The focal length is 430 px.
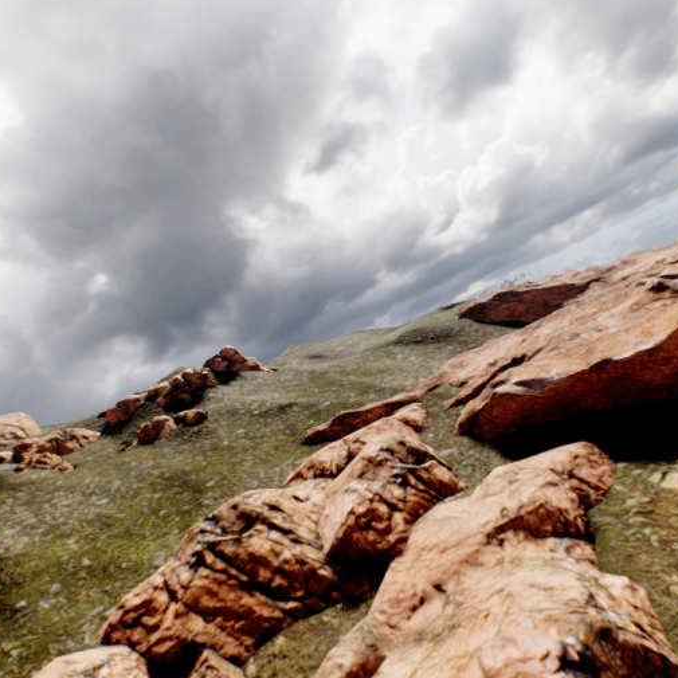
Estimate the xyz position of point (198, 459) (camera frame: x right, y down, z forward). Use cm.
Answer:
(-2054, 1806, 6291)

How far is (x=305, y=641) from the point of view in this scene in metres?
28.8

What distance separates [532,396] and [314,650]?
3197cm

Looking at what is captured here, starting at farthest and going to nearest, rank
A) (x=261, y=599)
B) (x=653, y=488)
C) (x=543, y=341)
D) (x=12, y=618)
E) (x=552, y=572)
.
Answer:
(x=543, y=341), (x=12, y=618), (x=653, y=488), (x=261, y=599), (x=552, y=572)

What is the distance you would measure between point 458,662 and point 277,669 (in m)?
13.0

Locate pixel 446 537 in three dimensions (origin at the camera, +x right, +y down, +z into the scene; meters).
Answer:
(8.24, 15.33, 31.88)

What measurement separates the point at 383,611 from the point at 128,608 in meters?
18.8

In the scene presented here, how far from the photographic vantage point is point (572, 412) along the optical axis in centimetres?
4635

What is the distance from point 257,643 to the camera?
2945 cm

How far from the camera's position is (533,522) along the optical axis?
98.7ft

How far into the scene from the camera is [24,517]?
54.6 meters

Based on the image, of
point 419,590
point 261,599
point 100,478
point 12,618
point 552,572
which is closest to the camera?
point 552,572

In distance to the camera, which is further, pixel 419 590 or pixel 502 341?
pixel 502 341

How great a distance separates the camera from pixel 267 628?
30112 mm

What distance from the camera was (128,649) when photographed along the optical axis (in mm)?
29226

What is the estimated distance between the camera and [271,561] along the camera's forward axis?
3314 centimetres

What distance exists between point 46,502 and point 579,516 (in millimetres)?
63570

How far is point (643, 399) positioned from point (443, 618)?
33.5 m

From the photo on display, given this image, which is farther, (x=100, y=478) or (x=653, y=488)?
(x=100, y=478)

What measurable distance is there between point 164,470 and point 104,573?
68.1 ft

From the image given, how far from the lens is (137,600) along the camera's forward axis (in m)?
31.8

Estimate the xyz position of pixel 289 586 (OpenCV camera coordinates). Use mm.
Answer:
(-3731, 18982, 32037)

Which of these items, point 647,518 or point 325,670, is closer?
point 325,670
